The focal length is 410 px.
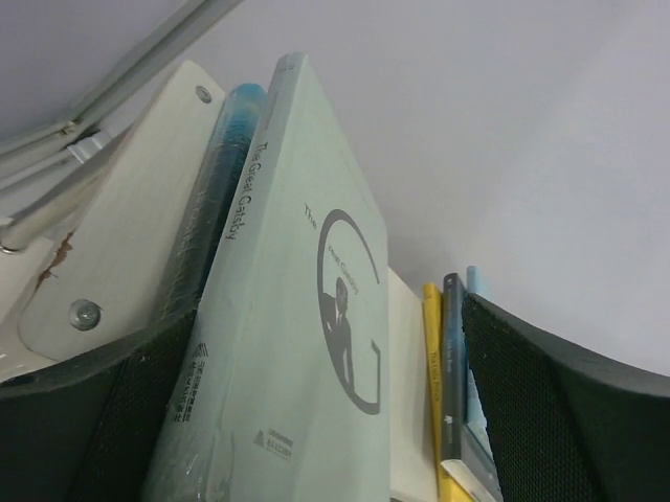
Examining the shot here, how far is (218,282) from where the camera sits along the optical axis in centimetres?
12.8

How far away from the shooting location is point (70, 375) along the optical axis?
79 mm

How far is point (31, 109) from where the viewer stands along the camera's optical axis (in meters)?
0.478

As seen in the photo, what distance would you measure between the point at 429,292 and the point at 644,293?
1.024ft

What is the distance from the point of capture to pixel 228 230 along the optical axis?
0.464 feet

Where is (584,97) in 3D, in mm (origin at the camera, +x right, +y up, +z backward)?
(256, 163, -427)

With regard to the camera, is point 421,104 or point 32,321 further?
point 421,104

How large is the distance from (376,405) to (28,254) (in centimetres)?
38.5

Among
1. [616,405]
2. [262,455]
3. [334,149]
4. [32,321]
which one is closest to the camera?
[616,405]

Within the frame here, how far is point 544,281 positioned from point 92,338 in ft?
1.826

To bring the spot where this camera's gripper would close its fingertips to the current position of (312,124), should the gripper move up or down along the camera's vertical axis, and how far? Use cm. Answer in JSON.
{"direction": "up", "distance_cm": 8.2}

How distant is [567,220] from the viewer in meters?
0.507

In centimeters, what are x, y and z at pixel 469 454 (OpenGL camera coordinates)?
(10.7, -16.8, -33.9)

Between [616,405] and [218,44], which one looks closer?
[616,405]

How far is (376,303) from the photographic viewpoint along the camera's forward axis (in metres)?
0.250

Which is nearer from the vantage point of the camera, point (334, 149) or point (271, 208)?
point (271, 208)

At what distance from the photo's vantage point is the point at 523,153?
47.5 centimetres

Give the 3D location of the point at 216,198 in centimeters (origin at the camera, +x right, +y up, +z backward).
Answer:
(-6.3, 2.8, -20.7)

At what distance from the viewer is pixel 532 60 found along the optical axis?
1.376 feet

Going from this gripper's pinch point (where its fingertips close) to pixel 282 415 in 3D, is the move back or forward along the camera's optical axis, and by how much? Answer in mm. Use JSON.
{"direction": "back", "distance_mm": 19}

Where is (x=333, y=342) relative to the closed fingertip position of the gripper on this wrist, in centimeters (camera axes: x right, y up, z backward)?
(-0.2, -2.1, -3.0)

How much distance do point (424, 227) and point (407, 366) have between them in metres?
0.240

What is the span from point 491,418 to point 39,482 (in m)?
0.108

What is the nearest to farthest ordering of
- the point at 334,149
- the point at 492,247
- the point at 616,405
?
the point at 616,405
the point at 334,149
the point at 492,247

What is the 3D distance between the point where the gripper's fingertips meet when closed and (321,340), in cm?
2.7

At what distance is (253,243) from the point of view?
0.137 m

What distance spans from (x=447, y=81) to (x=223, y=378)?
0.435m
